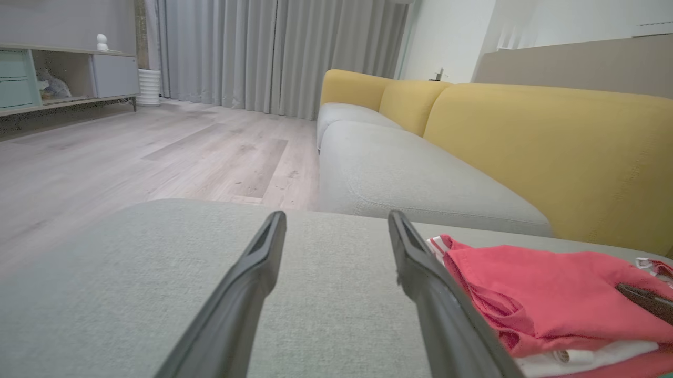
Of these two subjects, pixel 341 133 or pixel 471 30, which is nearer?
pixel 341 133

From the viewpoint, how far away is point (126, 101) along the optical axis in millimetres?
2479

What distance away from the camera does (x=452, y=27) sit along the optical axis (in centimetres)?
196.5

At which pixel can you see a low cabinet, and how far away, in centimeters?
(58,73), 172.5 centimeters

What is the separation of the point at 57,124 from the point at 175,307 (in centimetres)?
233.4

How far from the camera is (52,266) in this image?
0.23 meters

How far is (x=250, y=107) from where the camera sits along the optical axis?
335.0 centimetres

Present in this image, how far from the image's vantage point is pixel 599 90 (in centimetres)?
87.3

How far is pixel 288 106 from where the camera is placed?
133.85 inches

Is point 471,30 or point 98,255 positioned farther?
point 471,30

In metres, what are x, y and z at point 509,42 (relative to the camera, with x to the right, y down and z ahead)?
(1.073, -0.981, 1.545)

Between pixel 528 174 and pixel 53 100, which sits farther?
pixel 53 100

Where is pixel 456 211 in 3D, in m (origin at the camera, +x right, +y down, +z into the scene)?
(0.273, 0.025, 0.584)

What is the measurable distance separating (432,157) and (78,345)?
37.62 inches

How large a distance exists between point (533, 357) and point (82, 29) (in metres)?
3.16

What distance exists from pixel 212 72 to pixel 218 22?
565 millimetres

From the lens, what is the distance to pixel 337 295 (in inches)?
9.27

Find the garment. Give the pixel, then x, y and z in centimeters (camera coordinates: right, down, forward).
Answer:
[536, 293], at (18.1, 8.5, 22.7)

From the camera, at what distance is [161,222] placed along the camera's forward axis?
0.32 metres
